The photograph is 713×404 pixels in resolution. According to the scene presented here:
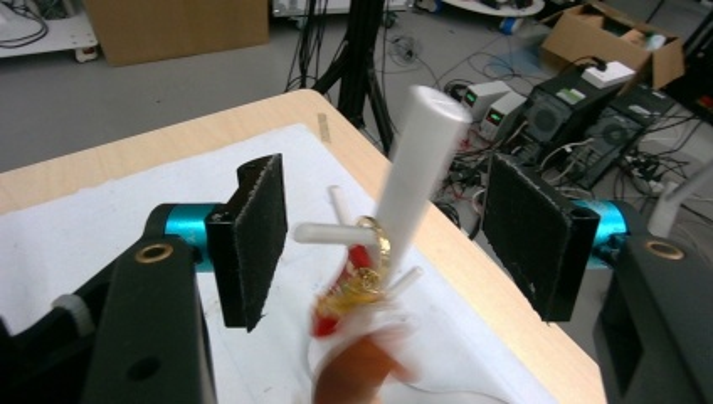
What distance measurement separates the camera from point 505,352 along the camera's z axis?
0.331m

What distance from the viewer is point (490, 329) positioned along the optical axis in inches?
13.55

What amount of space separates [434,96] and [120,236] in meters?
0.350

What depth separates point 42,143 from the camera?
4.067 ft

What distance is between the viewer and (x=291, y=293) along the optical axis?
33.8cm

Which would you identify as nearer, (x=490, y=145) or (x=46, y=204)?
(x=46, y=204)

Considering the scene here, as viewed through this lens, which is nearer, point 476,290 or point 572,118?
point 476,290

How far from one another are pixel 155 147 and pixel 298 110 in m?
0.200

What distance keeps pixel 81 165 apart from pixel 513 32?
276.5cm

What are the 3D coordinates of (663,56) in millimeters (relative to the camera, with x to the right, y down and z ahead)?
(1610, -760, 1902)

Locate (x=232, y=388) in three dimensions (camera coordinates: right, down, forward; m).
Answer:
(-0.095, 0.144, 0.281)

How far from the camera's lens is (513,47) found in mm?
2357

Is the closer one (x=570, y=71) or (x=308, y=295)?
(x=308, y=295)

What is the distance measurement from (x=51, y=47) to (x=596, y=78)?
81.59 inches

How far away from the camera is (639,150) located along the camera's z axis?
5.828 feet

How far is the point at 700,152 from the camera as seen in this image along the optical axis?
1855 millimetres

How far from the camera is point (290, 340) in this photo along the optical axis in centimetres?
31.1

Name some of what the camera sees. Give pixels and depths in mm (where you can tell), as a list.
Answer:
- post (416, 169): 127 mm
- gold ring (384, 243)
